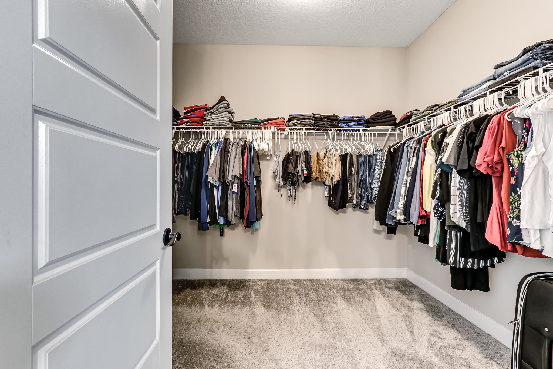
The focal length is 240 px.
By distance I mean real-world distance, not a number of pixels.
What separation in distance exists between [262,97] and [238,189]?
4.01 feet

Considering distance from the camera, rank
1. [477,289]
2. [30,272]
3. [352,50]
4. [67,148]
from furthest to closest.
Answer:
[352,50]
[477,289]
[67,148]
[30,272]

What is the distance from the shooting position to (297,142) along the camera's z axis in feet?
9.31

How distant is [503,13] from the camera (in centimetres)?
177

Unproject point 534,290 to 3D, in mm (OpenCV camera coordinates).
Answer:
(1202, 493, 1107)

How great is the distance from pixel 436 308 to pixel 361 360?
1110mm

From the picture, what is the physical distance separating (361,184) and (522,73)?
1501 mm

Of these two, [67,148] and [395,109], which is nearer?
[67,148]

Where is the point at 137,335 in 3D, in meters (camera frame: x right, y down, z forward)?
(-0.43, 0.47, 0.74)

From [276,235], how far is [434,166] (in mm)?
1777

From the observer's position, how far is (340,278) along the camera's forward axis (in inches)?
113

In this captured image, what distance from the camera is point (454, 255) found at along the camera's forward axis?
5.07ft

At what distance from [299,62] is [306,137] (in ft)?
3.05

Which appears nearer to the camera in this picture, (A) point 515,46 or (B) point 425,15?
(A) point 515,46

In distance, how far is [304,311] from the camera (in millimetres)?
2105

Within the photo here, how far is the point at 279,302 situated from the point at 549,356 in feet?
5.71

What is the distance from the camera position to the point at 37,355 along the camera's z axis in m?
0.41

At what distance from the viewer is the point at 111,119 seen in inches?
24.1

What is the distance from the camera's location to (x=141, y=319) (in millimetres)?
773

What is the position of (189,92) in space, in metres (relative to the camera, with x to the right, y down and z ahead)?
(-1.05, -1.11, 2.87)

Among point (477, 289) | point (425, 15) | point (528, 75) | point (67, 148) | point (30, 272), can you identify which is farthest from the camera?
point (425, 15)

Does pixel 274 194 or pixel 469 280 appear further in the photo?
pixel 274 194

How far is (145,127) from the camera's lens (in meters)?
0.79
